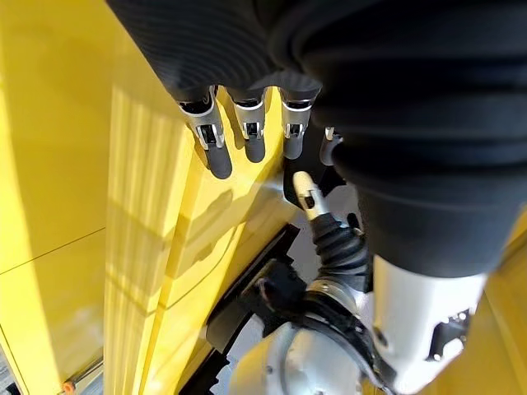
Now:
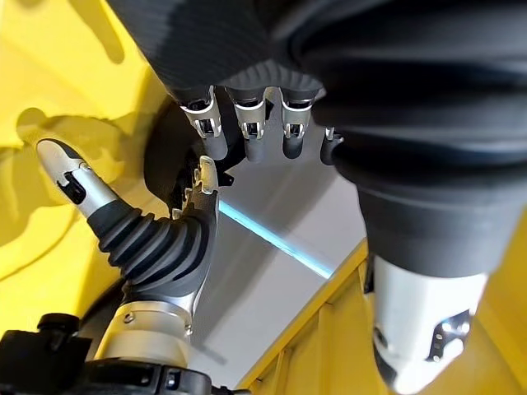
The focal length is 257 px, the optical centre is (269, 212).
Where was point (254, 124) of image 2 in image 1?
on the gripper
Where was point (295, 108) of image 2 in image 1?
on the gripper
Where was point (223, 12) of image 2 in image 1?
on the gripper
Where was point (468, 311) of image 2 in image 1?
on the gripper
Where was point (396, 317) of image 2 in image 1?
on the gripper
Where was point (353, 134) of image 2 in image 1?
on the gripper
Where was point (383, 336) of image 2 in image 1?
on the gripper
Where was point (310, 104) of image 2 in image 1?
on the gripper
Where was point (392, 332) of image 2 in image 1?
on the gripper
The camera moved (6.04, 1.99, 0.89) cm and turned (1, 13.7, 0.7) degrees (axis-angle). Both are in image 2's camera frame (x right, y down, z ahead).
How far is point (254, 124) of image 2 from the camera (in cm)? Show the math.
Same point in image 1: it moves with the camera, so can't triangulate
Depth by eye ≈ 16.4 cm
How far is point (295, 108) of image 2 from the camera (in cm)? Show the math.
Same point in image 1: it moves with the camera, so can't triangulate
Depth by eye ≈ 15.2 cm
